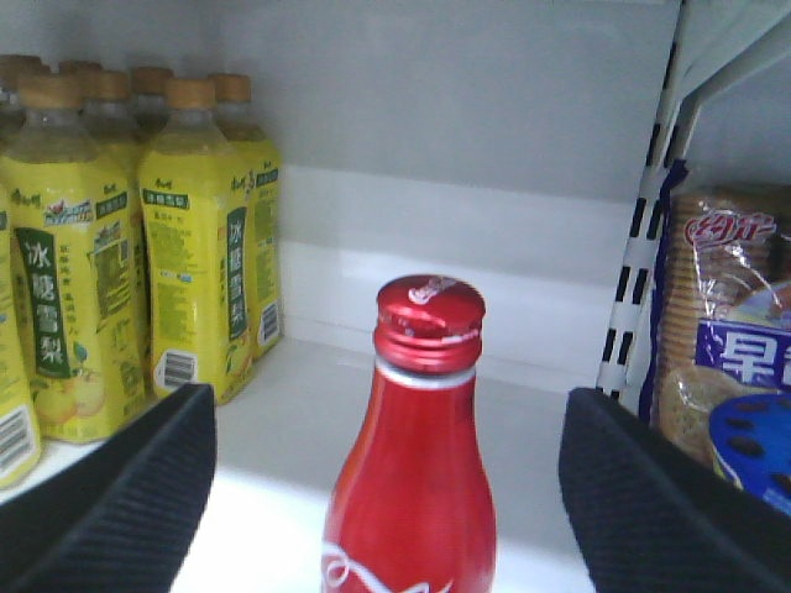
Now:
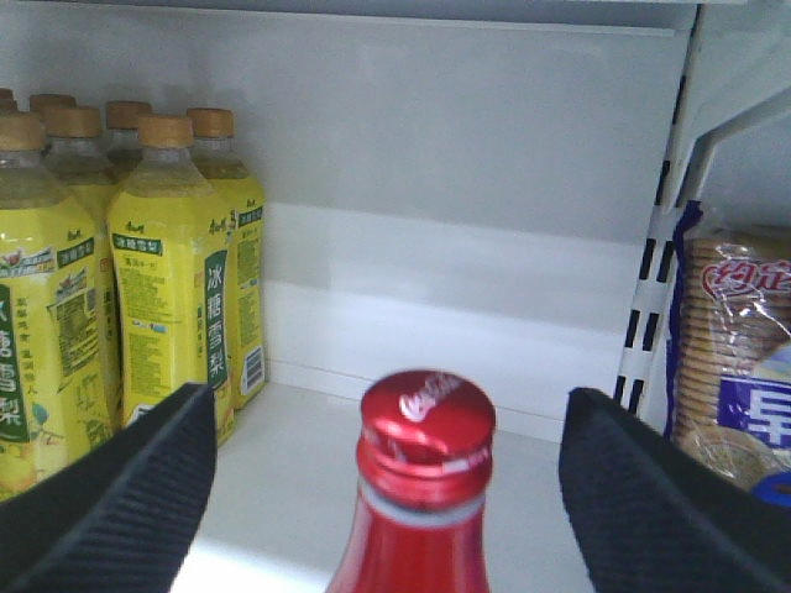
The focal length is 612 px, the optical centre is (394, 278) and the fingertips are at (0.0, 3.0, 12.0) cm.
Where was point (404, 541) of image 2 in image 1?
[411, 400]
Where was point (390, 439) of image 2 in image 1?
[400, 318]
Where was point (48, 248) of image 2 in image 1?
[88, 200]
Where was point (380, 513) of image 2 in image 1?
[392, 379]
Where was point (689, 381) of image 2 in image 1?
[671, 326]
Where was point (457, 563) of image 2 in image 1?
[454, 420]
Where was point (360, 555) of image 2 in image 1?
[376, 415]
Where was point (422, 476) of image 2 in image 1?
[425, 346]
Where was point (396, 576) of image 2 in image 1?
[404, 430]
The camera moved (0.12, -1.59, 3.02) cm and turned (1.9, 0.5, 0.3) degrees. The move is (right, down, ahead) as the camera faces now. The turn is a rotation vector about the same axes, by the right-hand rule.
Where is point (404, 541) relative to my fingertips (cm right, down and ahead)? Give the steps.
Match in image 1: (411, 400)
Lens distortion: small
With the camera's turn undone = (411, 400) rotated by (-1.9, -0.5, -0.3) degrees = (406, 421)
Parallax in y = 421 - 541 = -120 px
Pixels from centre = 421 - 278 = 143 px
Depth = (focal length * move down - pixels from centre * move ahead) / parallax = (612 * (-1.59) - 143 * 3.02) / (-120) = (-973.08 - 431.86) / (-120) = -1404.94 / (-120) = 11.7 cm
Right of the camera = (x - centre x) * depth / focal length = (404 - 394) * 11.7 / 612 = 0.2 cm
Down from the camera = (y - centre y) * depth / focal length = (541 - 278) * 11.7 / 612 = 5.0 cm
From the fingertips = (right, down, depth) - fingertips = (0.2, 5.0, 11.7) - (0.0, 3.0, 12.0) = (0.2, 2.0, -0.3) cm
Between the fingers? maybe
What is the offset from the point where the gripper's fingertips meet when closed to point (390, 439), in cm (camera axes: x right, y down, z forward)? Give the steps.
Match in image 1: (400, 318)
Lens distortion: small
With the camera's turn undone = (400, 318) rotated by (-1.9, -0.5, -0.3) degrees = (395, 338)
Parallax in y = 338 - 439 = -101 px
Pixels from centre = 338 - 278 = 60 px
Depth = (focal length * move down - pixels from centre * move ahead) / parallax = (612 * (-1.59) - 60 * 3.02) / (-101) = (-973.08 - 181.2) / (-101) = -1154.28 / (-101) = 11.4 cm
Right of the camera = (x - centre x) * depth / focal length = (390 - 394) * 11.4 / 612 = -0.1 cm
Down from the camera = (y - centre y) * depth / focal length = (439 - 278) * 11.4 / 612 = 3.0 cm
From the fingertips = (right, down, depth) - fingertips = (-0.1, 3.0, 11.4) - (0.0, 3.0, 12.0) = (-0.1, 0.0, -0.6) cm
Between the fingers? yes
